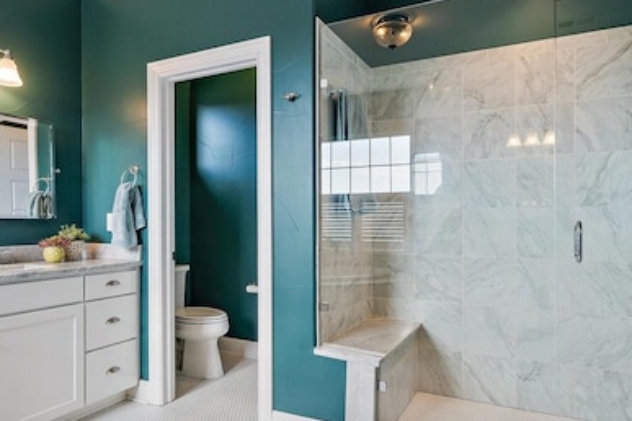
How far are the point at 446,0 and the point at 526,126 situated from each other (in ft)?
2.77

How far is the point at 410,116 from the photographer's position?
276cm

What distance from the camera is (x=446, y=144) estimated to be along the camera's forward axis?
2.69 metres

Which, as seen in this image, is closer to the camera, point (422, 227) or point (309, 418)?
point (309, 418)

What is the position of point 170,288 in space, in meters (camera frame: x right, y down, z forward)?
(-0.90, 0.48, 2.60)

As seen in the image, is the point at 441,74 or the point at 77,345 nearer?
the point at 77,345

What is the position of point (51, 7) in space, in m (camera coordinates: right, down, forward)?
(-1.70, -1.30, 2.72)

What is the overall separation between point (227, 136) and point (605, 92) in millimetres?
2650

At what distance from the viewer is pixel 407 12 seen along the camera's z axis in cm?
253

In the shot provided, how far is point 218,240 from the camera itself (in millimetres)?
3699

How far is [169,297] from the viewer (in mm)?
2582

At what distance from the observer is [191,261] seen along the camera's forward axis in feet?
12.5

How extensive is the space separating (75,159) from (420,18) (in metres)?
2.36

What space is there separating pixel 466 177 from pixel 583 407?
1.43 metres

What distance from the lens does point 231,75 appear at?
365 centimetres

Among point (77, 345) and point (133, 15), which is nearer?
point (77, 345)

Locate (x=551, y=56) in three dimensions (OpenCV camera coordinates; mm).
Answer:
(1306, -856, 2442)

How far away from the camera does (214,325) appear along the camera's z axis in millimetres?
3019

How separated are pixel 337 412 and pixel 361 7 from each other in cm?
244

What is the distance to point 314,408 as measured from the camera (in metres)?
2.10

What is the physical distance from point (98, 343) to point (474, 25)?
281cm
